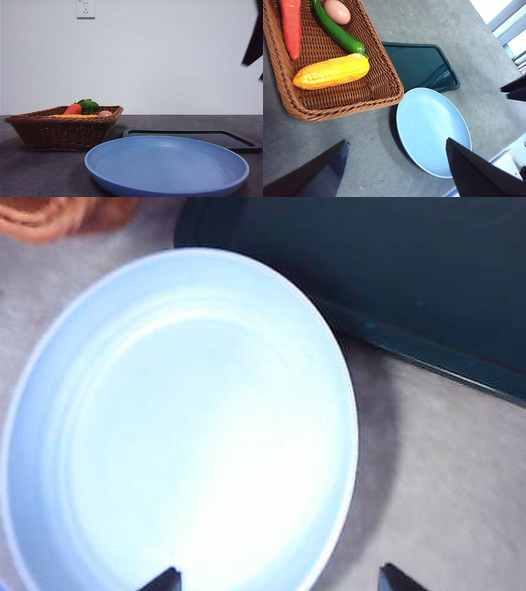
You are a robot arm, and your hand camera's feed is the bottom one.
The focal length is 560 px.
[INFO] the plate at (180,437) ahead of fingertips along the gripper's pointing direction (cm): 17.5
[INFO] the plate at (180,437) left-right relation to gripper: left
